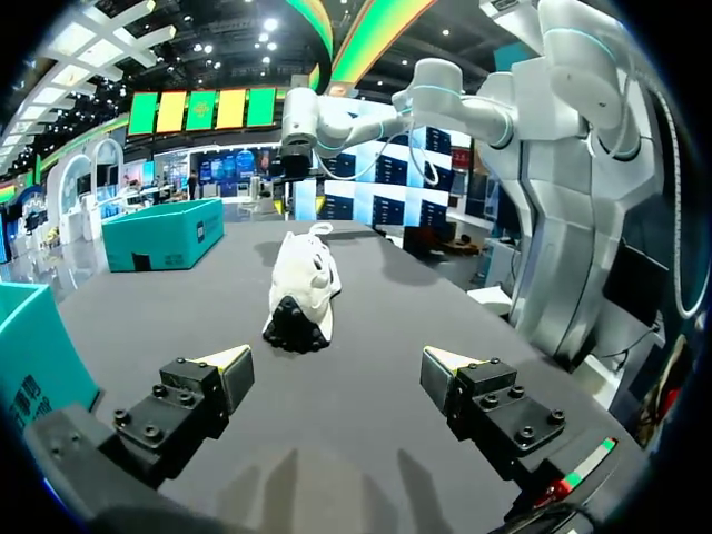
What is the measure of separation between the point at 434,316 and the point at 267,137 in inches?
255.94

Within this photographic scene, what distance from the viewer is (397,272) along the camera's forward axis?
1.834ft

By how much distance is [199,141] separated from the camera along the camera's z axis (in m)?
4.730

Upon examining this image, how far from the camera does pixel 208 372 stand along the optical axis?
0.069 m

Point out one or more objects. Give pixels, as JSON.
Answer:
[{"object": "small red-and-green strip", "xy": [586, 465]}]

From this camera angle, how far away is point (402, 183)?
2.610 meters

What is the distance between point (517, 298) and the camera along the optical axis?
0.643 meters

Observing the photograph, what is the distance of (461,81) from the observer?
0.379 meters

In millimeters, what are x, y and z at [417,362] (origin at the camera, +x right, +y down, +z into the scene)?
(89, 122, 269)

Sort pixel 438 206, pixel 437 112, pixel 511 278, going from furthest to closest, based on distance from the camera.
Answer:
pixel 438 206 → pixel 511 278 → pixel 437 112

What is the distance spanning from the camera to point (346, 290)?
451mm

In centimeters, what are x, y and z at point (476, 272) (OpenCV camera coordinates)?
(176.8, 9.3, 285.9)

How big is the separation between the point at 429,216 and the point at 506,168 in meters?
2.463

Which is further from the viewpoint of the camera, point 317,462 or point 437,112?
point 437,112

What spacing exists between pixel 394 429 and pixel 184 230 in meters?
0.559

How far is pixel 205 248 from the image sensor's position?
600 millimetres

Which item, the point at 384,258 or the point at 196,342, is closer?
the point at 196,342

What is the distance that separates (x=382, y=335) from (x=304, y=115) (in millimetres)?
552
